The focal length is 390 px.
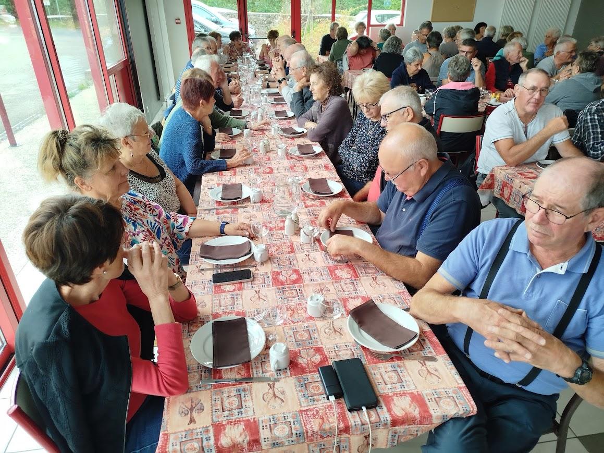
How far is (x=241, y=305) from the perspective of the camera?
1.56 m

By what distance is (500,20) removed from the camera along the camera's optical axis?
10633mm

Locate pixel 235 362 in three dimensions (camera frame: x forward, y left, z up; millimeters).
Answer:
(1270, 214, -439)

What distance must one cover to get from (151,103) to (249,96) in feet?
13.4

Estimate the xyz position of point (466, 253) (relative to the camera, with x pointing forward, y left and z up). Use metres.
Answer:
(1.54, -0.65, -0.11)

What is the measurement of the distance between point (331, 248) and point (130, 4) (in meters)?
7.67

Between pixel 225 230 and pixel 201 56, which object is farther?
pixel 201 56

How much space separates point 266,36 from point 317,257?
9899 mm

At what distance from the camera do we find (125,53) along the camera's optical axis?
23.3 ft

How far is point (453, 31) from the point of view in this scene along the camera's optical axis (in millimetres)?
7793

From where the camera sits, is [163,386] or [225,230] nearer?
[163,386]

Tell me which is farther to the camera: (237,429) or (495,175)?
(495,175)

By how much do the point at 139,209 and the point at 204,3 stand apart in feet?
30.3

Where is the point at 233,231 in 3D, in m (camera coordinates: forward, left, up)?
(2.08, 0.36, -0.02)

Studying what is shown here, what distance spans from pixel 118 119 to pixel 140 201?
0.55 m

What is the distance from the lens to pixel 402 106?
8.37 ft

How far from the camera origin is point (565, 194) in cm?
129

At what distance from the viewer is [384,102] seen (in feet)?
8.68

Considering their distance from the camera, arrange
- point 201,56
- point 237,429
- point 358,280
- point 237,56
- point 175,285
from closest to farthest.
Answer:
point 237,429 < point 175,285 < point 358,280 < point 201,56 < point 237,56

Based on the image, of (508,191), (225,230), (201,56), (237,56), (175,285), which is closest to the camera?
(175,285)

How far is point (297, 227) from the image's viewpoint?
2.12 m

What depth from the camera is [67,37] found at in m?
4.65

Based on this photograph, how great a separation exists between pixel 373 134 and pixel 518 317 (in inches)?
76.8
